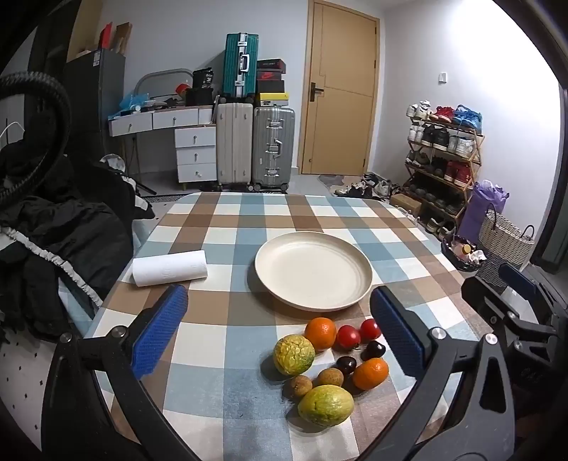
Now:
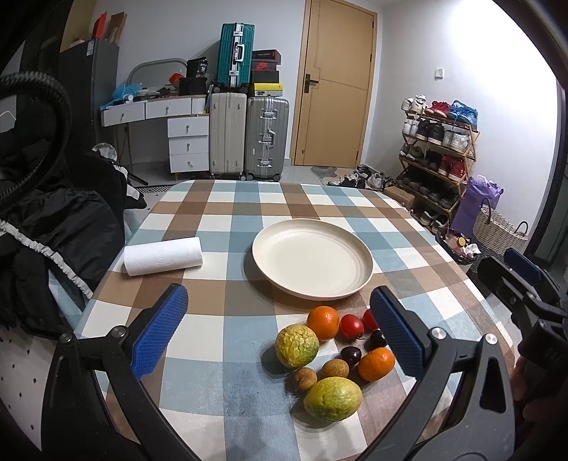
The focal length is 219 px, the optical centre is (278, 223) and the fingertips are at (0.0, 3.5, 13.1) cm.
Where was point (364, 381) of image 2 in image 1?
[358, 390]
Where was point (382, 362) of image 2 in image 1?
[375, 372]
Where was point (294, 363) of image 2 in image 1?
[289, 371]
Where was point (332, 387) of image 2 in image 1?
[324, 394]
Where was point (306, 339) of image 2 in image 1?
[302, 349]
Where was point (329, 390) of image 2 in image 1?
[321, 397]
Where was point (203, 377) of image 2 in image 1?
[204, 382]
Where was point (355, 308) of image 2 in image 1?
[354, 319]
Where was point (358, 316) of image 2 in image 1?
[355, 327]
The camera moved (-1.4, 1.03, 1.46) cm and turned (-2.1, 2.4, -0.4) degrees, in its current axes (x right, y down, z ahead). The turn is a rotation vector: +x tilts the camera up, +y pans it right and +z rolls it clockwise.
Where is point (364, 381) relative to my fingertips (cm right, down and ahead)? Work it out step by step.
In image 1: (358, 390)
Lens distortion: noticeable, but triangulation still works here
With the camera's turn undone = (358, 390) rotated by (2.1, -2.4, 0.4) degrees = (345, 376)
Parallax in x = 345 - 364 = -19 px
Pixels from centre = 345 - 278 = 67 px
Depth = (focal length · move right - pixels from centre · move ahead) / parallax = (219 · (-1.4) - 67 · 1.46) / (-19) = (-306.6 - 97.82) / (-19) = -404.42 / (-19) = 21.3 cm
Right of the camera ≈ 11.2 cm
Down from the camera ≈ 20.6 cm
Offset = (right, down, depth) - fingertips = (11.2, 20.6, 21.3) - (0.0, 3.5, 13.1) = (11.2, 17.1, 8.2) cm
Between the fingers? no
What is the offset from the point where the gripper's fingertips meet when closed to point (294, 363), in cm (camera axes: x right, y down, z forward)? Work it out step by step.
In image 1: (289, 371)
Lens distortion: noticeable, but triangulation still works here
With the camera's turn undone = (289, 371) rotated by (2.1, -2.4, 0.4) degrees = (279, 359)
Parallax in x = 279 - 294 = -15 px
Pixels from centre = 279 - 278 = 1 px
Depth = (focal length · move right - pixels from centre · move ahead) / parallax = (219 · (-1.4) - 1 · 1.46) / (-15) = (-306.6 - 1.46) / (-15) = -308.06 / (-15) = 20.5 cm
Right of the camera ≈ 1.7 cm
Down from the camera ≈ 15.4 cm
Offset = (right, down, depth) - fingertips = (1.7, 15.4, 20.5) - (0.0, 3.5, 13.1) = (1.7, 11.9, 7.4) cm
Between the fingers? no
